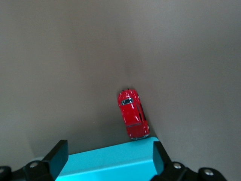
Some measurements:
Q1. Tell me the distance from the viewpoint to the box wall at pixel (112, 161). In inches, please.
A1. Maybe 9.8in.

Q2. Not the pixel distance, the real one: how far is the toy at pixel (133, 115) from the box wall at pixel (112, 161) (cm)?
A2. I get 8.7cm.

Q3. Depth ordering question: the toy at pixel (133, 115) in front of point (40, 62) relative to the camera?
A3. yes

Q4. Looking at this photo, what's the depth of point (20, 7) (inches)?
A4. Close to 11.0in.

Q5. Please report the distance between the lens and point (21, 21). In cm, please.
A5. Approximately 28.6cm.

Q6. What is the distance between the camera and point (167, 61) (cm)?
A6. It's 26.3cm away.

